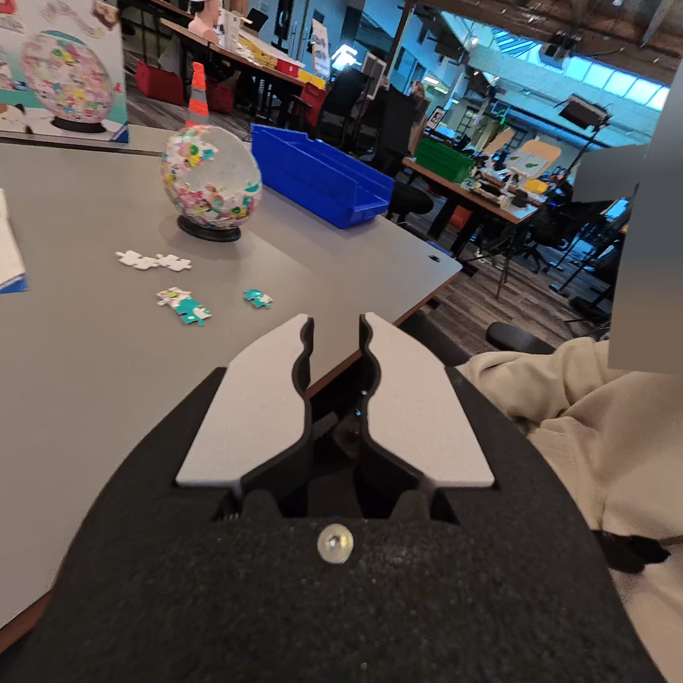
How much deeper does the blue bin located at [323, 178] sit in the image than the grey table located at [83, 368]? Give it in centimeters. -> 37
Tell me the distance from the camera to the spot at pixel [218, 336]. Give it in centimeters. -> 30
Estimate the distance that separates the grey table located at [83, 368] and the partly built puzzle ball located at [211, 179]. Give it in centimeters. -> 26
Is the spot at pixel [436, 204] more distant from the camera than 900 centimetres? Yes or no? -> no
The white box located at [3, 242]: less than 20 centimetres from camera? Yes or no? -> no
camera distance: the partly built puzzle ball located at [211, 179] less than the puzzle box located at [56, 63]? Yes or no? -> yes
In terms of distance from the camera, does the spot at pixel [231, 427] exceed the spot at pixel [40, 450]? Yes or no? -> no
